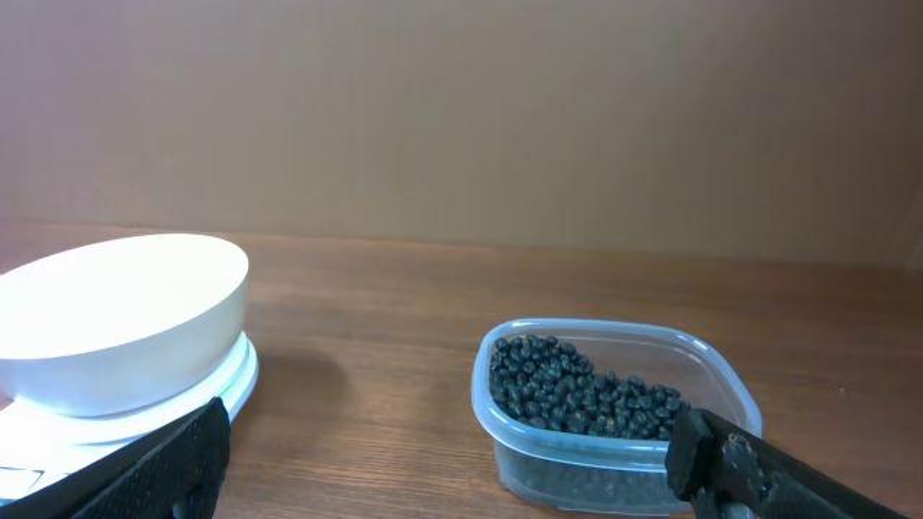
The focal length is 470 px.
* **tool-frame move to the white scale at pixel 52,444:** 9.8 in left; 6.0 in down; 5.4 in forward
* **the white bowl at pixel 123,307 lateral side vs the fingertips:** Left
* **remaining TCP advance to the white bowl at pixel 123,307:** 9.8 in
